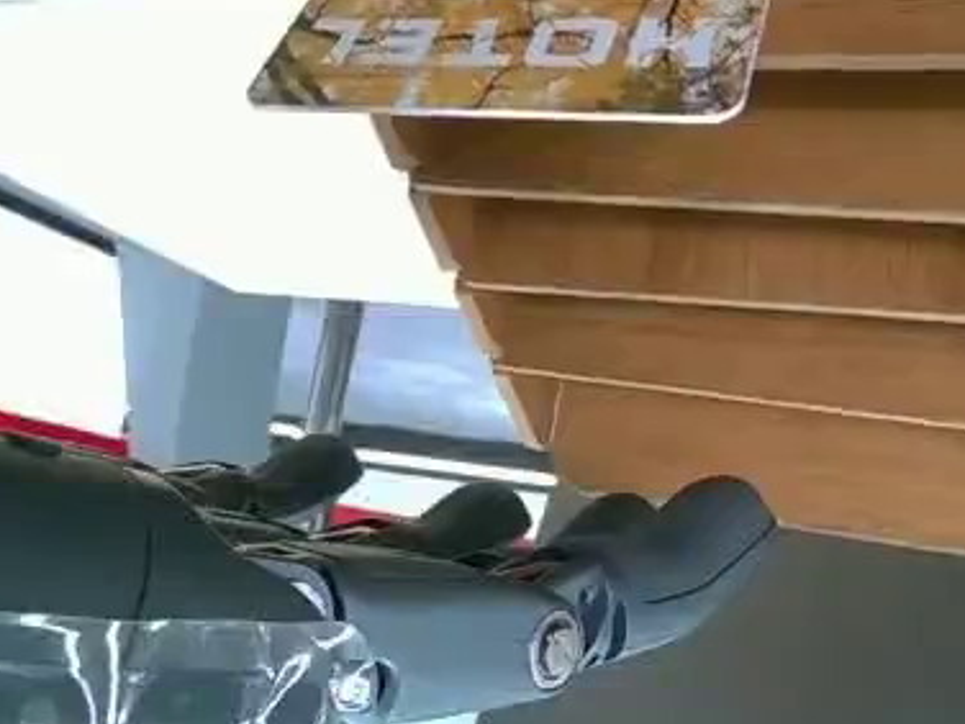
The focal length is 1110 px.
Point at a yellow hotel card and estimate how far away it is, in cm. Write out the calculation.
Pixel: (527, 44)
Edge pixels: (304, 12), (766, 12)
Apparent size = 766 - 304 = 462 px
True size ~ 5.3 cm
Distance from the camera = focal length * true size / apparent size = 1110 * 5.3 / 462 = 12.7 cm
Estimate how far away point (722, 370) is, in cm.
20.2
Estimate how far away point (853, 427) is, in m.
0.215
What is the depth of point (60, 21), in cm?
39.1
